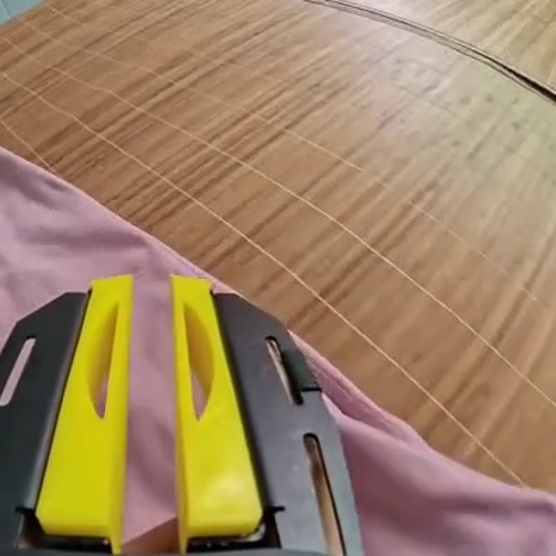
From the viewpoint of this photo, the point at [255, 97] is 47.2 centimeters away.
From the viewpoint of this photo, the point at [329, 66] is 50.8 centimeters away.
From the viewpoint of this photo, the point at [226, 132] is 43.7 centimeters away.
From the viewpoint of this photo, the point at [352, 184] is 39.2 centimeters away.
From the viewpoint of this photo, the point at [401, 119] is 44.7 centimeters away.
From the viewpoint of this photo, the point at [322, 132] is 43.3 centimeters away.
